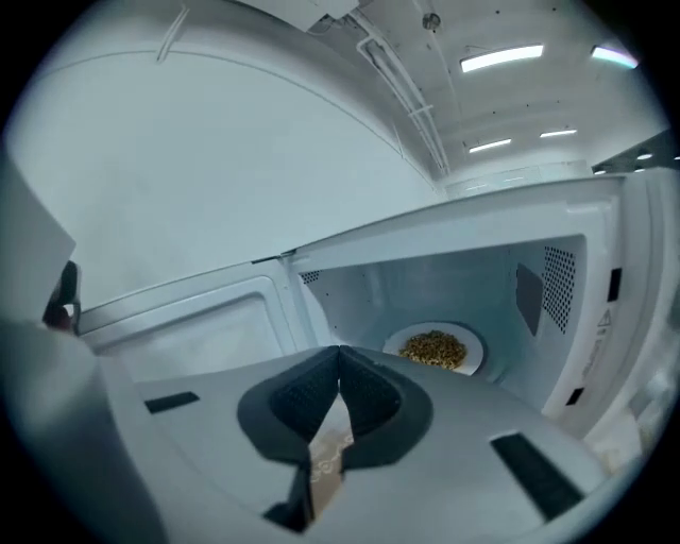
proximity winner the point at (308, 340) vs the point at (236, 205)	The point at (308, 340)
farther item, the plate at pixel (470, 347) vs the point at (247, 254)	The point at (247, 254)
the point at (385, 248) or the point at (350, 181) farther away	The point at (350, 181)
